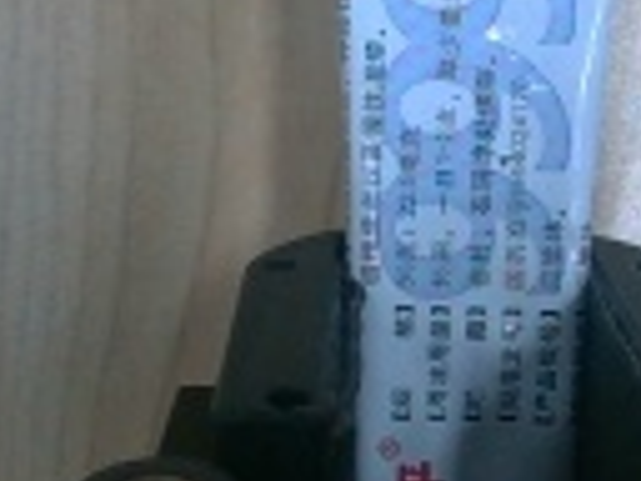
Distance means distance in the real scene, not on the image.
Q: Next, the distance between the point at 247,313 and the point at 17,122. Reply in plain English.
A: A string stretched from the point at 247,313 to the point at 17,122 would measure 4.0 cm.
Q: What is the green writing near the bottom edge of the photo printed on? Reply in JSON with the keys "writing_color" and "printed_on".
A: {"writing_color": "red, not green", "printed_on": "the pale bluish-white package"}
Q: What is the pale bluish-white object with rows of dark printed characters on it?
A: It looks like a tube or packet with a printed label.
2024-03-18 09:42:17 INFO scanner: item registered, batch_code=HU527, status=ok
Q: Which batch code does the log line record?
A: The log line records the batch code HU527.
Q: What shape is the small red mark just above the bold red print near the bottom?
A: Roughly a small circle.
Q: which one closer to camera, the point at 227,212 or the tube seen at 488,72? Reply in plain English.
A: From the camera's viewpoint, the closer of the point at 227,212 and the tube seen at 488,72 is the tube seen at 488,72.
